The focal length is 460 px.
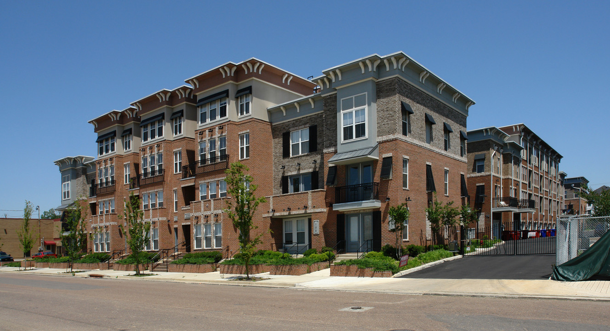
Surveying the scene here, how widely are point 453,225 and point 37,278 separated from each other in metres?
28.7

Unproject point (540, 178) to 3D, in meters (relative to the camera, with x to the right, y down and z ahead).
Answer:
(31.56, 1.75, 61.84)

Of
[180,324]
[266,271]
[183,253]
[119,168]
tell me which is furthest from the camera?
[119,168]

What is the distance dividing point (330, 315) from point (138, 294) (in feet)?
33.3

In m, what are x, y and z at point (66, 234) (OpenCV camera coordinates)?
(-21.77, 6.32, 42.25)

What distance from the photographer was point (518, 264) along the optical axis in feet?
74.1

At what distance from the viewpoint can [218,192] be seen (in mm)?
37094

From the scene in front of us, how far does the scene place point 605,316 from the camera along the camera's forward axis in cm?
1073

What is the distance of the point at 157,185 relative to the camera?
43.9m

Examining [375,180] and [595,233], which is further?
[375,180]

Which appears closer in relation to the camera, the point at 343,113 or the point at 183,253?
the point at 343,113

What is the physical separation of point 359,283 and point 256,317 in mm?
9050

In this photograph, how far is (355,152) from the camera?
28641mm

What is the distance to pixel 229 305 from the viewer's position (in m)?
14.6

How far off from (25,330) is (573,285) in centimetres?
1665

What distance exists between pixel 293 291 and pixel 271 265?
298 inches

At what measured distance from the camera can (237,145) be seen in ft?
118

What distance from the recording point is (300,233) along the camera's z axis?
33.4 metres

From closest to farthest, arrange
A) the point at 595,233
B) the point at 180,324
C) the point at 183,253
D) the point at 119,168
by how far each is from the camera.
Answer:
the point at 180,324, the point at 595,233, the point at 183,253, the point at 119,168

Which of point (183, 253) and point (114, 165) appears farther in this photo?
point (114, 165)

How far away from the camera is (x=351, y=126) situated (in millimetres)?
29531

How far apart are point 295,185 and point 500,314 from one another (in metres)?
23.9

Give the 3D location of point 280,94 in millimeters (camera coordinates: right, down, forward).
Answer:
(-1965, -5819, 37656)
